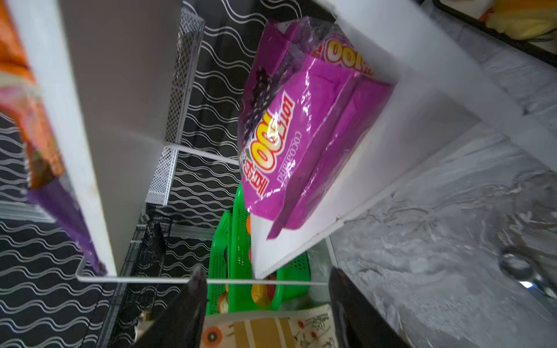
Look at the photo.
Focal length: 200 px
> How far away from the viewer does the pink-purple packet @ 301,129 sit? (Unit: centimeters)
~12.5 centimeters.
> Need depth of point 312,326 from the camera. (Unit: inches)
~13.3 inches.
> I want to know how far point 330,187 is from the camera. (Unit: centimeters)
~17.4 centimeters.
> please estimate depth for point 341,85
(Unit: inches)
~4.3 inches.
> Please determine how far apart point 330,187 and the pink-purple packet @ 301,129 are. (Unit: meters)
~0.071 meters.
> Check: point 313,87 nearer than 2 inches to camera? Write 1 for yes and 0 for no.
0
